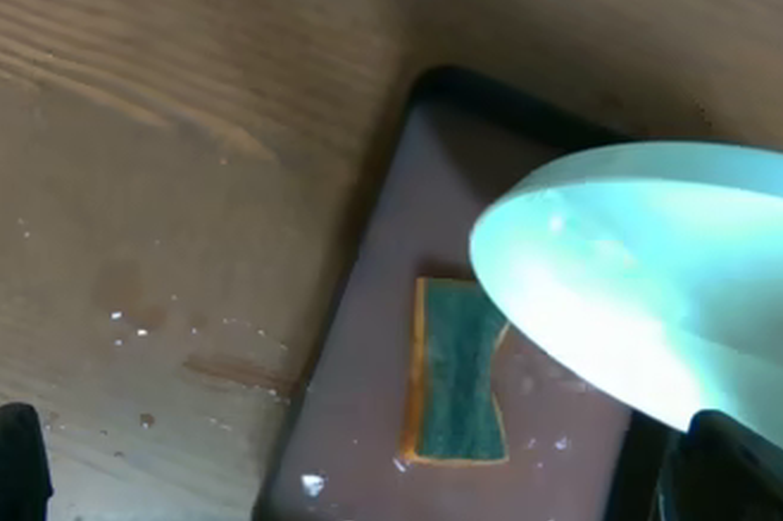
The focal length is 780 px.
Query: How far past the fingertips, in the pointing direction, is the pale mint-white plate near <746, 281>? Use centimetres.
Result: Looks like 13.0 cm.
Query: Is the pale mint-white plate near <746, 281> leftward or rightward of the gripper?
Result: Right, that's it.
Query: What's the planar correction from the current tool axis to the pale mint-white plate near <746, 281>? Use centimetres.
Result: Shift 12.0 cm to the right and 6.3 cm down.
